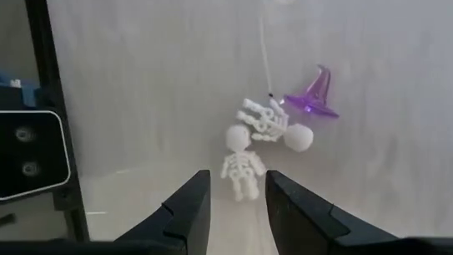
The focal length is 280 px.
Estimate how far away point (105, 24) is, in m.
0.151
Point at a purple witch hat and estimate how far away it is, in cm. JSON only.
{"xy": [312, 98], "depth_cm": 12.1}
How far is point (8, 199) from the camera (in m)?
0.126
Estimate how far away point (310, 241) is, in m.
0.071
